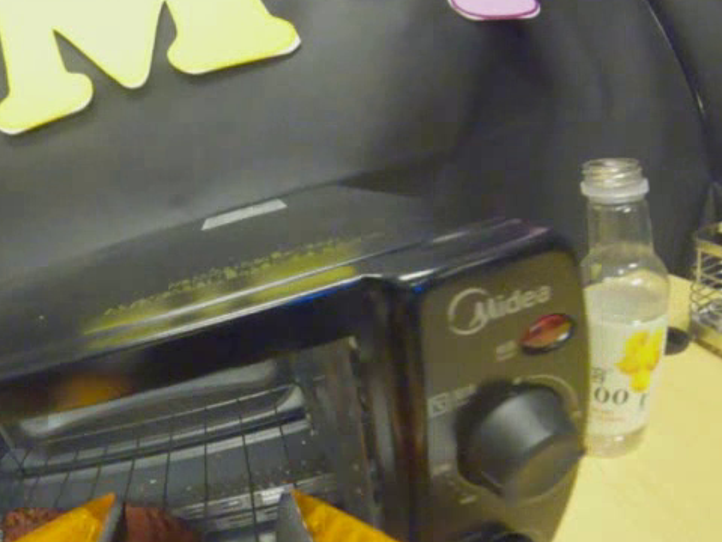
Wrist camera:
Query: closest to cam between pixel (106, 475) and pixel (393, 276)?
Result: pixel (393, 276)
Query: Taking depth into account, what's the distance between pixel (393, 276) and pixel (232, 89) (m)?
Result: 0.450
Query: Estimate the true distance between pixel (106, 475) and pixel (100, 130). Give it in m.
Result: 0.393
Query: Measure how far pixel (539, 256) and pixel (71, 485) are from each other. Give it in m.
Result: 0.329
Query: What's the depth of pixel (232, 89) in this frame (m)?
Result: 0.483
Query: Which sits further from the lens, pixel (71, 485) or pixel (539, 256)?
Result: pixel (71, 485)
